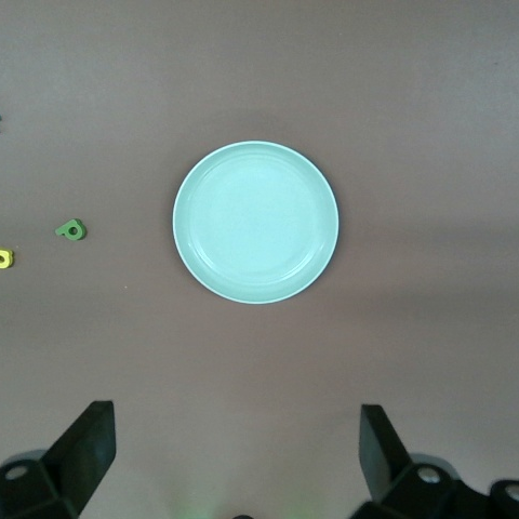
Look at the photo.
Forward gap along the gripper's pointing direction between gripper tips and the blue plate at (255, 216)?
Approx. 36.5 cm.
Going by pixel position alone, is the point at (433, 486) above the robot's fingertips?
No.
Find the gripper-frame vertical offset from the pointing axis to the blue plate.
Up by 7.3 cm.
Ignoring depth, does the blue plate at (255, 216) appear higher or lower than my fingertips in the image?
Higher.
